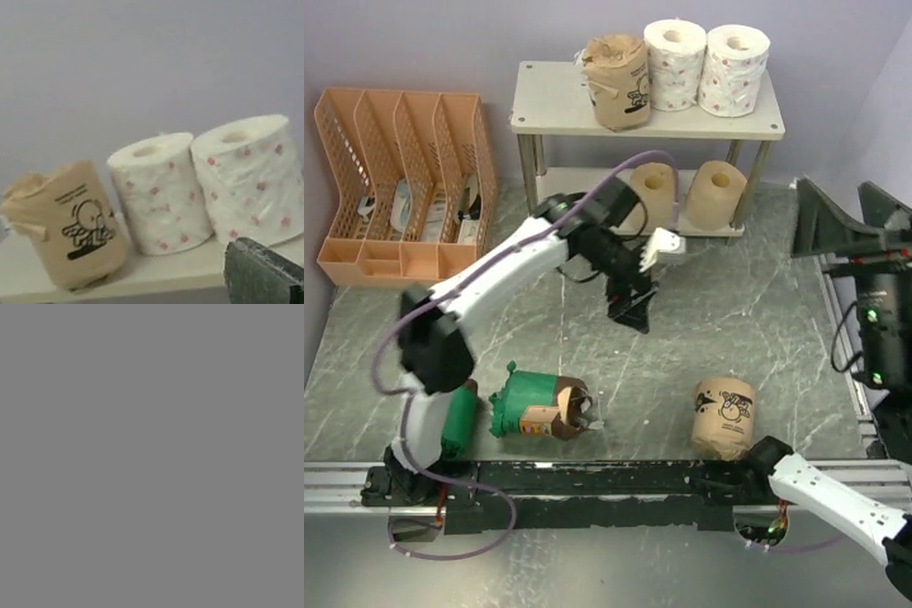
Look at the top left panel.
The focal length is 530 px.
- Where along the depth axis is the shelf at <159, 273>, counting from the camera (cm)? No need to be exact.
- 58 cm
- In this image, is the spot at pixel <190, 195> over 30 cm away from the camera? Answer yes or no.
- yes
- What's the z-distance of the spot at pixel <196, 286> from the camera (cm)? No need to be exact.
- 56 cm
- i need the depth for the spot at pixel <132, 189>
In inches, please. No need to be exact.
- 24 in
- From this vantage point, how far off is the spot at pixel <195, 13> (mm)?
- 709 mm
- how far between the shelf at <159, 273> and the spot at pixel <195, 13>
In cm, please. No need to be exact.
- 34 cm
